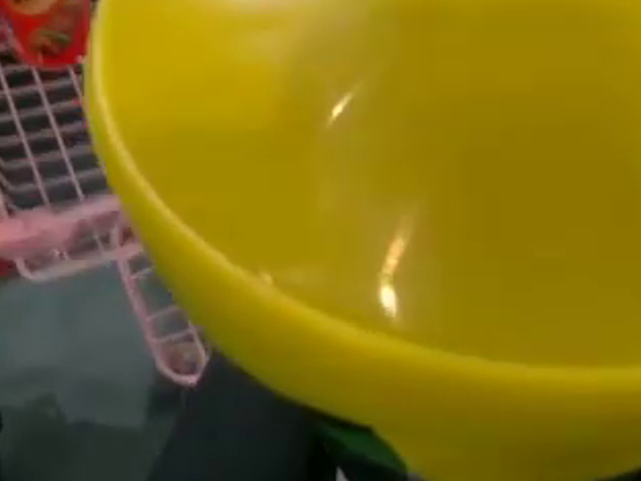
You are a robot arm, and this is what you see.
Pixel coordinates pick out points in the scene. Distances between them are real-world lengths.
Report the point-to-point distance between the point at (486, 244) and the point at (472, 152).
1.7 centimeters.
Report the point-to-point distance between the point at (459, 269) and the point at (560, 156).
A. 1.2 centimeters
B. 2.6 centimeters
B
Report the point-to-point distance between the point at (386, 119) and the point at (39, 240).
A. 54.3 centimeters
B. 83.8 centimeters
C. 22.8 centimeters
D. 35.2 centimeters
D
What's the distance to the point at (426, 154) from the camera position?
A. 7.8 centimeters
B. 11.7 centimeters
B
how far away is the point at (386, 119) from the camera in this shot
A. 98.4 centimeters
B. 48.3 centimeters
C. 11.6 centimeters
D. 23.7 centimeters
C
